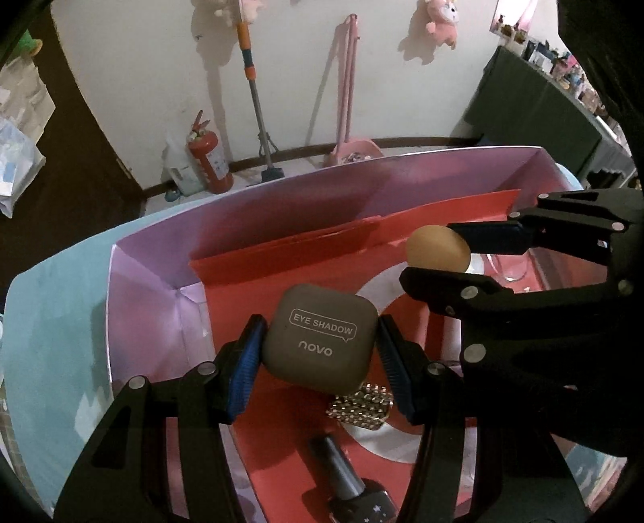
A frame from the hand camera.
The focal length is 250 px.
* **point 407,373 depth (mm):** 72
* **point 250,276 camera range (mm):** 149
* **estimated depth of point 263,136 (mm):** 822
